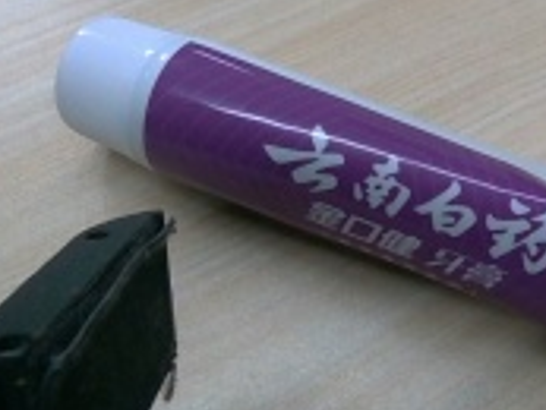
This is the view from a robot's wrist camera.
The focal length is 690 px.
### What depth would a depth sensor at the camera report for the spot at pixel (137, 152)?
approx. 14.4 cm

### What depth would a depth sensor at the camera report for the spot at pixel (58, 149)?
approx. 16.4 cm

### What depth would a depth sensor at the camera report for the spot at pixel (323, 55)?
approx. 17.5 cm

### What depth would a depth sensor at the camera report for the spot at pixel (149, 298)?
approx. 8.9 cm

